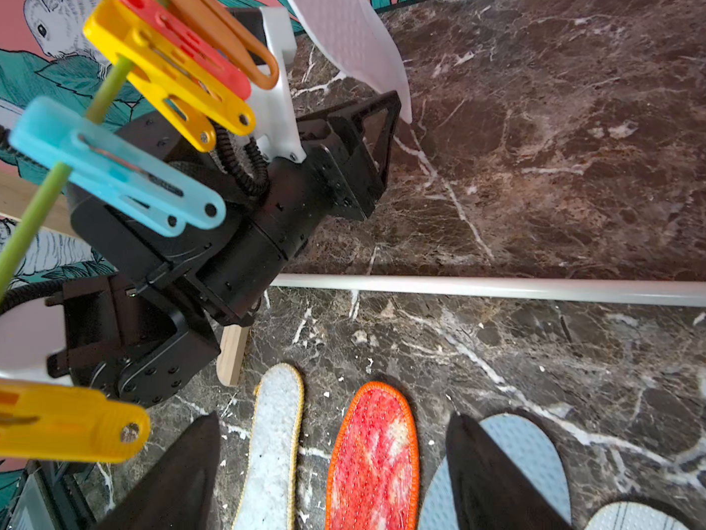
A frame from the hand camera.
Robot gripper question: is the red-orange insole more than 40 cm from the fingertips in a straight line? Format: JSON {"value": false}
Looking at this image, is the red-orange insole placed to the right or the left of the yellow clothes peg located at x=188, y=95? Format: JSON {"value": "right"}
Camera-relative depth: does the yellow clothes peg move closer or farther to get to the red-orange insole? Format: JSON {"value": "farther"}
Regarding the picture, is the yellow clothes peg down or up from the red-orange insole? Format: JSON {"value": "up"}
